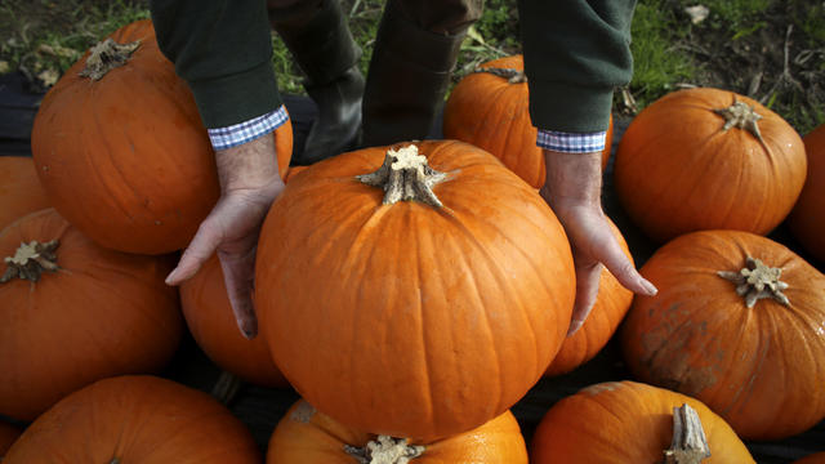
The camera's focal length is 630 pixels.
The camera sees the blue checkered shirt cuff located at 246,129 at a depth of 71.1 centimeters.
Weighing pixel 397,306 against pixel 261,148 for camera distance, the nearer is pixel 397,306.
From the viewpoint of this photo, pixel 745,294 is 82.3 centimeters away.
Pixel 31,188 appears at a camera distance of 100.0 centimeters.
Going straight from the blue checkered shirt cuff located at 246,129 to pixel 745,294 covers 66.4 centimeters.
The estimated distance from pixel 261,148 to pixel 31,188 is 50.7 centimeters.
